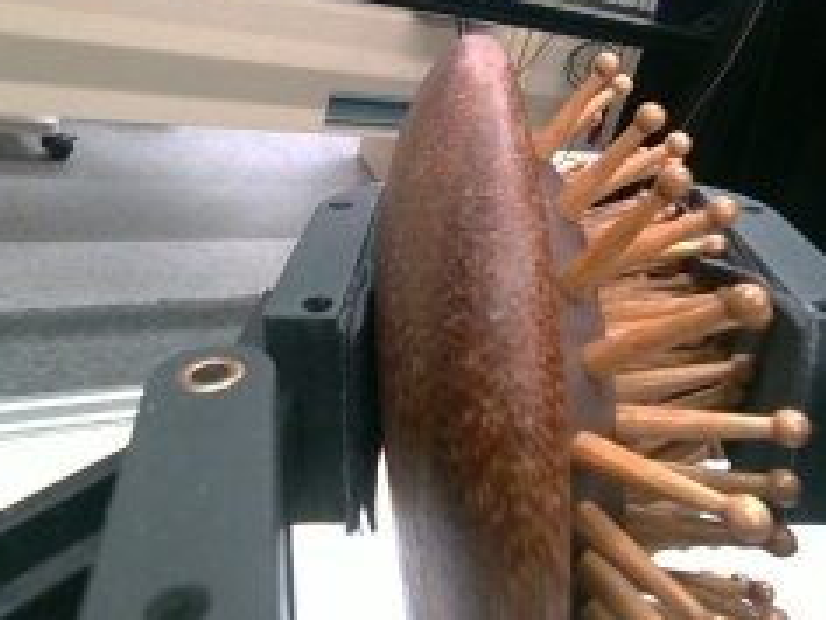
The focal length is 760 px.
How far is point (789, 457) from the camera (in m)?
0.082
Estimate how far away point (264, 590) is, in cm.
5.0
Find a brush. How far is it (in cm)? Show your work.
Pixel: (600, 450)
Endpoints: (380, 333), (768, 324)
Size in pixels = √((768 − 380)² + (333 − 324)²) = 388 px
Real size ≈ 4.3 cm
Distance from the camera = focal length × real size ÷ size in pixels = 760 × 4.3 ÷ 388 = 8.4 cm
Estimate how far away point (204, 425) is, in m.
0.065
